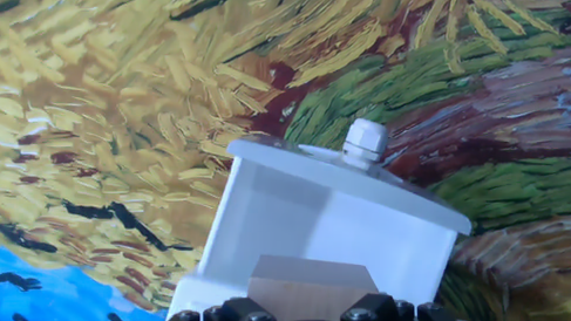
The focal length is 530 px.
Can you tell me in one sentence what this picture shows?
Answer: A robot gripper's dark fingertips are at the bottom edge beside a plain tan block, with a white box-like object with a small knob-like fitting behind it, all against a backdrop that looks like a thickly brushed painting in yellow, green, brown and blue.
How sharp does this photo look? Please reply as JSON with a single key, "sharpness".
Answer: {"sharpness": "somewhat soft and blurry"}
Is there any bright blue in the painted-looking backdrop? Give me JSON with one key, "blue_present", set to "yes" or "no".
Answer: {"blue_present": "yes"}
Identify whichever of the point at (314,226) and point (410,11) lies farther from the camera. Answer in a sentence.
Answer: Given the point at (314,226) and point (410,11), the farther one from the lens is point (410,11).
